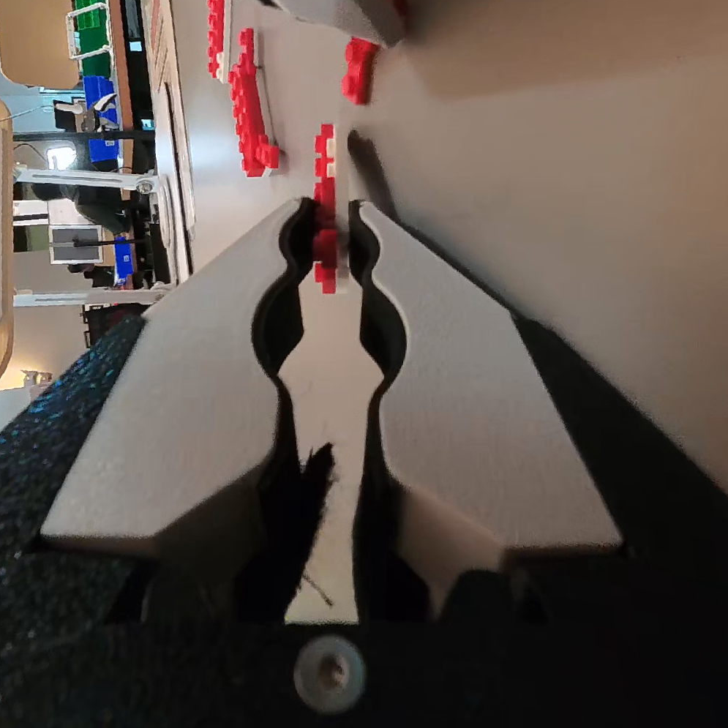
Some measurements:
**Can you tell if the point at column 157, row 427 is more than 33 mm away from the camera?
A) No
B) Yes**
B) Yes

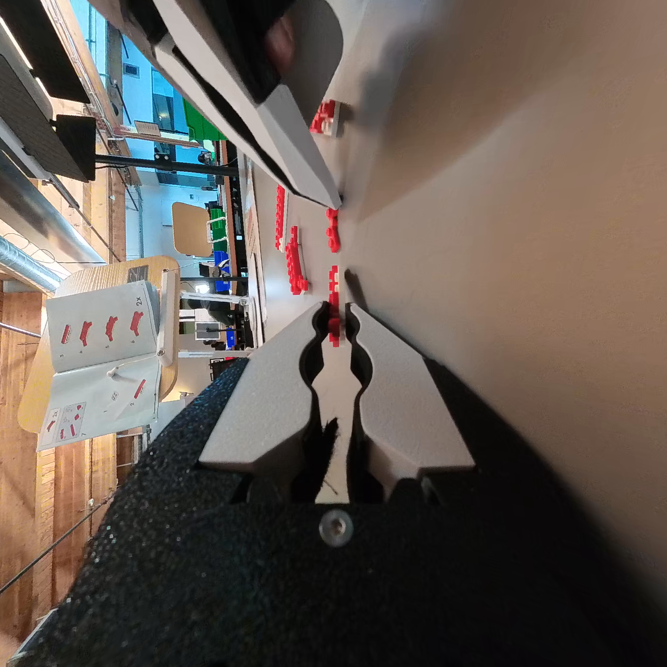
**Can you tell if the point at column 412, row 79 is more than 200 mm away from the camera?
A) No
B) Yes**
A) No

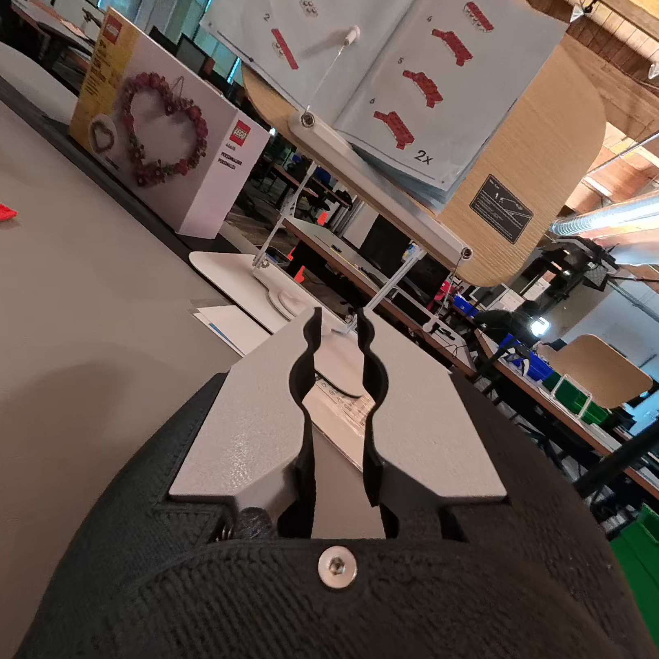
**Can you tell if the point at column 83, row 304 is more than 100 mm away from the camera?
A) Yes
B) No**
A) Yes

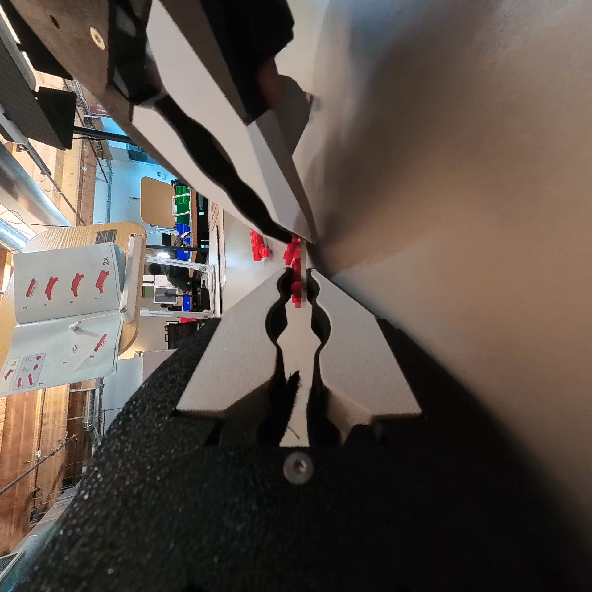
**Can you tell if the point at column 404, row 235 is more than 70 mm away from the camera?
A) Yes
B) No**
A) Yes

